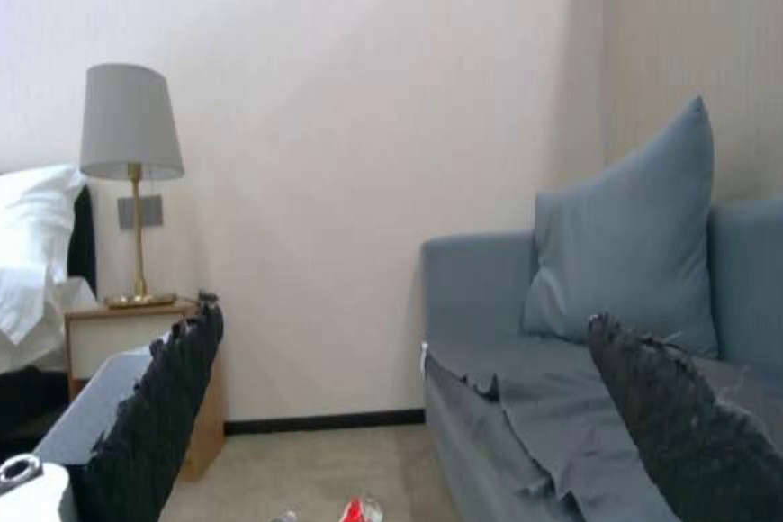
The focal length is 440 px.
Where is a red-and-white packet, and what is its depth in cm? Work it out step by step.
Pixel: (364, 517)
Opposite edges: (340, 519), (382, 512)
Span in pixels = √((382 - 340)² + (519 - 512)²) = 43 px
Physical span ≈ 11.3 cm
Depth = focal length × physical span / span in pixels = 440 × 11.3 / 43 = 115.6 cm
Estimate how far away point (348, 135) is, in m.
1.78
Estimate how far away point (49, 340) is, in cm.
130.7
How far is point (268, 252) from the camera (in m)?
1.81
